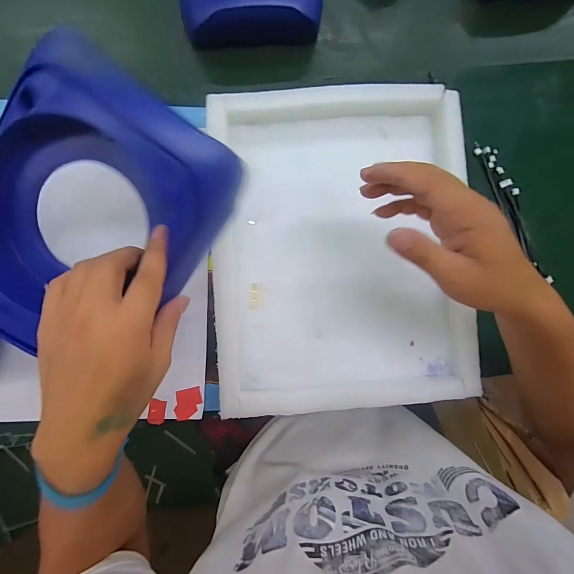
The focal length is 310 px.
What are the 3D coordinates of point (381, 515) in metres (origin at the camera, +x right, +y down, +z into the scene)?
(0.080, 0.194, 0.266)

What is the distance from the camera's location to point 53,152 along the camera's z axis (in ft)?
0.78

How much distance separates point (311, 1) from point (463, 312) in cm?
41.6

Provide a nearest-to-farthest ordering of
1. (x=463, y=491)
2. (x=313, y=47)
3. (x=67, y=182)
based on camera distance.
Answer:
(x=463, y=491) → (x=67, y=182) → (x=313, y=47)

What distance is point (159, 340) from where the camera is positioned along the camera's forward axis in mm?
248

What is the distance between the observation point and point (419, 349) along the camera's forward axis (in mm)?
369

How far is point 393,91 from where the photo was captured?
0.36 meters

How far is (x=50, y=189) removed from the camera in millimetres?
345

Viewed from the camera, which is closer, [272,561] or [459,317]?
[272,561]

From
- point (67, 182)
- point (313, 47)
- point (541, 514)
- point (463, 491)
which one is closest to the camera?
point (541, 514)

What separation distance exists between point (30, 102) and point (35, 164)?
45 millimetres

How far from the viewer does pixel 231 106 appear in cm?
35.9

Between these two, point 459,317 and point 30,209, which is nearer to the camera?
point 30,209

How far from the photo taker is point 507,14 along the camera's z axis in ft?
1.47

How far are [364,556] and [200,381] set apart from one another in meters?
0.22

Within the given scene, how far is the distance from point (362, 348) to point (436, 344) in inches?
3.35

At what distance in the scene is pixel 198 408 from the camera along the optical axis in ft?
1.17

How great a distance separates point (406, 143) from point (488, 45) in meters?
0.22

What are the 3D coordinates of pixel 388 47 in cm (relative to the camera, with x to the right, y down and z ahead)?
(13.6, -32.2, 42.1)

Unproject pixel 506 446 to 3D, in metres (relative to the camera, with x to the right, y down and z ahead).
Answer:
(0.535, 0.389, 0.763)

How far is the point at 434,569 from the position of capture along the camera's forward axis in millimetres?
214

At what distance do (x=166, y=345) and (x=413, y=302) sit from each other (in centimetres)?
27.4

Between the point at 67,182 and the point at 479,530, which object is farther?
the point at 67,182
